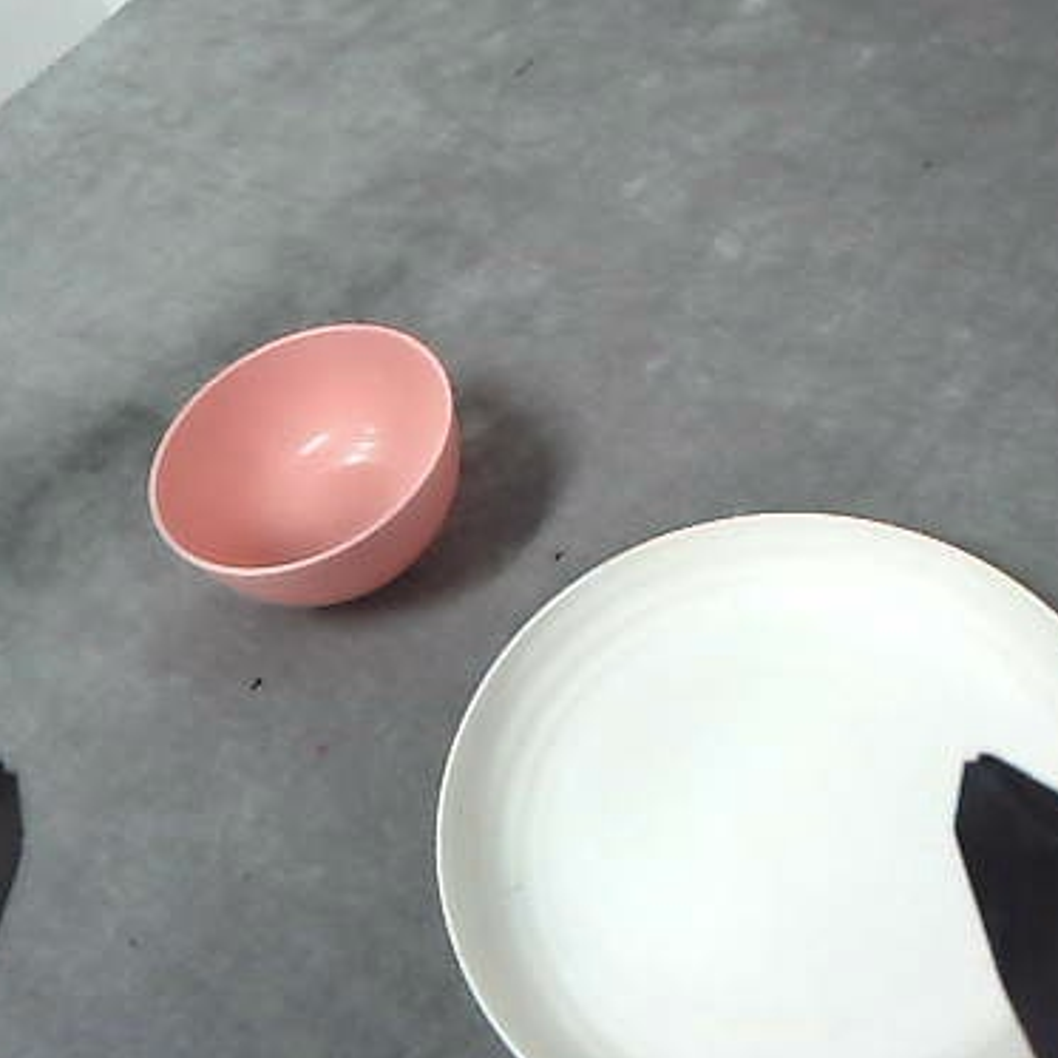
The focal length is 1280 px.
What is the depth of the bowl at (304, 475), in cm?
49.6
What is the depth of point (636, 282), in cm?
55.7
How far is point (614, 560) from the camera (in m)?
0.440
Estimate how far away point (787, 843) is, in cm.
37.9
